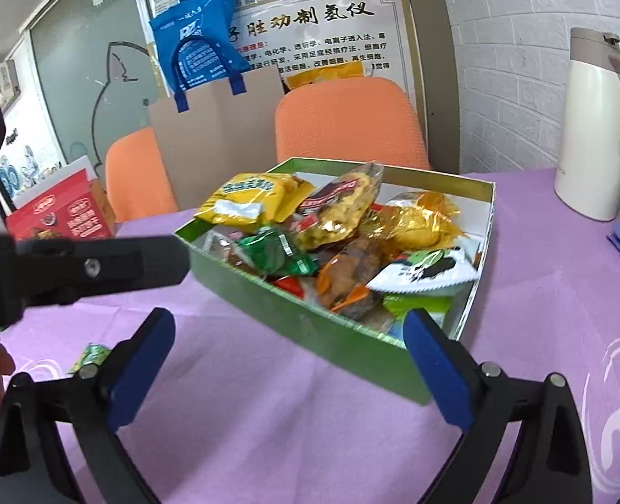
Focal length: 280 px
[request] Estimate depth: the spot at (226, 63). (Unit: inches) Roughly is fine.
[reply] It's about 26 inches away.
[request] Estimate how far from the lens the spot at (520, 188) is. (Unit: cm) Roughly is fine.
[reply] That's 33 centimetres.
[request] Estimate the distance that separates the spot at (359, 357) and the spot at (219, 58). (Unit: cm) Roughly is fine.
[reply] Just about 84 centimetres.
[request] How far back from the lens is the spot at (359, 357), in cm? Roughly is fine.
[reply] 16 centimetres.
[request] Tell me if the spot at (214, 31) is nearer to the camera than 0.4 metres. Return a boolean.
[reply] false
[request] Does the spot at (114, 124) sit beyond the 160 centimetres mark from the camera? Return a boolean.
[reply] false
